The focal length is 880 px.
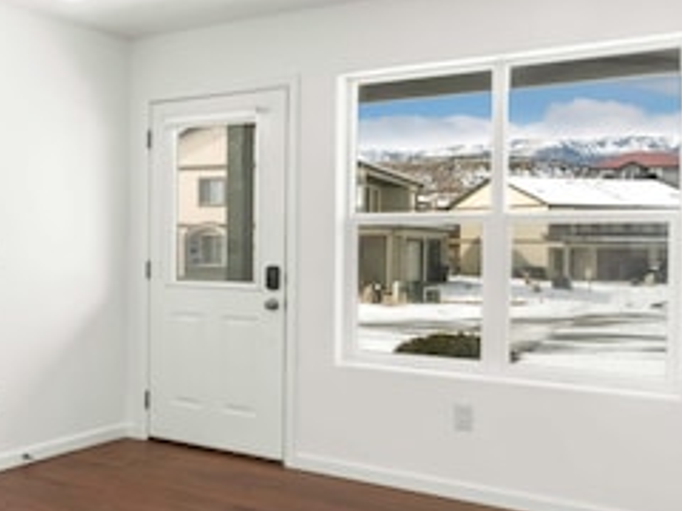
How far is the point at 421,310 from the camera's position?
485cm

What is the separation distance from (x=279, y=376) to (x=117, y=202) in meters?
1.50

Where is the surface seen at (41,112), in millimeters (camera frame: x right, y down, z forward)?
(-1694, -824, 4761)

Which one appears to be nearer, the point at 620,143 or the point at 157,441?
the point at 620,143

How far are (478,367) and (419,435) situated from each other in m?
0.45

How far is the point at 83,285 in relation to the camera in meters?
5.10

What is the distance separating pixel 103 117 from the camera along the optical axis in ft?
17.2

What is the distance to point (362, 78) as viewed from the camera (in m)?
4.86

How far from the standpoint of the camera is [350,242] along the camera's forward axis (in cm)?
491

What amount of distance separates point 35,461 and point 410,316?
7.25 ft

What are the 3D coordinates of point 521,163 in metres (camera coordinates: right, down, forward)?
(0.82, -0.45, 4.64)

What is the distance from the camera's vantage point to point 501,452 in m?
4.50

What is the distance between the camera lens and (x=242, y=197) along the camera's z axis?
5.17 meters

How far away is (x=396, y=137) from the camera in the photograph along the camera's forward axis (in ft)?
16.1

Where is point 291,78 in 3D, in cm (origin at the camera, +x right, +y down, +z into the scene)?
(-30, -98, 494)

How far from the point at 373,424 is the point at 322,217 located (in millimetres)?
1135

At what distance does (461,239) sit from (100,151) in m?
2.17

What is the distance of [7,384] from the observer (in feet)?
14.8

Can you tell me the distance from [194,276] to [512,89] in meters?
2.05

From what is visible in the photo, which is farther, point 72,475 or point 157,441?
point 157,441
